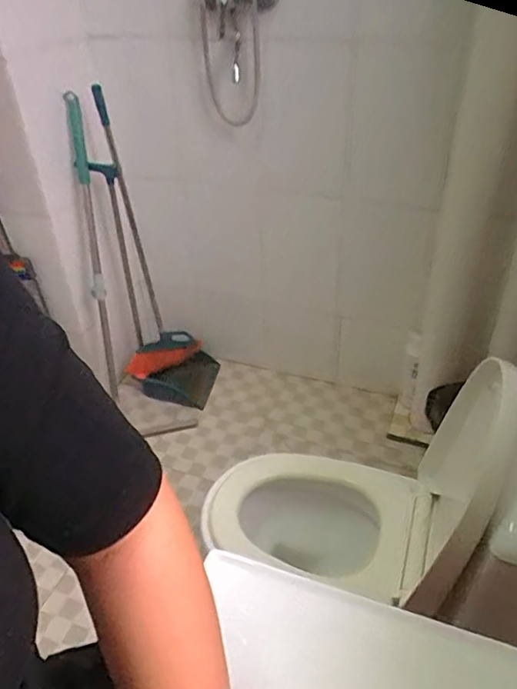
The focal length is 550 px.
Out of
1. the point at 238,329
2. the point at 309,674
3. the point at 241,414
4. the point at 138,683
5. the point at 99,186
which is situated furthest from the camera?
the point at 238,329

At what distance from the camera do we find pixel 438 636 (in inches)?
18.28

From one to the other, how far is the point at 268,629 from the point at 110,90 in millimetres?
1334

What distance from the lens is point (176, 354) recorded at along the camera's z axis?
191.3cm

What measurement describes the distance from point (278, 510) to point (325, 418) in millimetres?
603

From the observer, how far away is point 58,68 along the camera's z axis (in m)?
1.418

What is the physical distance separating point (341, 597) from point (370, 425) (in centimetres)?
130.6

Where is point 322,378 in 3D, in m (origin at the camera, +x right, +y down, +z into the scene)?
(0.225, 0.120, 1.932)

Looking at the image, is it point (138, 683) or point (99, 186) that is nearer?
point (138, 683)

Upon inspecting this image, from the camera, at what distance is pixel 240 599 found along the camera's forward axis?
1.635 feet

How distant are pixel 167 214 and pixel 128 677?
1688 mm

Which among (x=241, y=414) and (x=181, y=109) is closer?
(x=181, y=109)

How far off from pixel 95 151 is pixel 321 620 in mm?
1373

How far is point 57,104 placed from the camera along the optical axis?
1474mm

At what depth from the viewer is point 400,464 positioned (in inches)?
64.96

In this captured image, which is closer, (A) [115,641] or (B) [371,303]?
(A) [115,641]

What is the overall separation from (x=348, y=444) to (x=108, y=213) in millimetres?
1026

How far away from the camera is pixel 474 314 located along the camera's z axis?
4.751 feet

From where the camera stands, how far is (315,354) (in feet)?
6.369

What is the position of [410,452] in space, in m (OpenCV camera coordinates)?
(0.458, 0.326, 1.662)

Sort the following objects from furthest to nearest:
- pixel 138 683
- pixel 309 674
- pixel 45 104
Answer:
pixel 45 104
pixel 309 674
pixel 138 683

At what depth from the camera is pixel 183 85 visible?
4.896ft

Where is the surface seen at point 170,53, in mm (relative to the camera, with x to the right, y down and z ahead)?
(-225, -745, 1410)
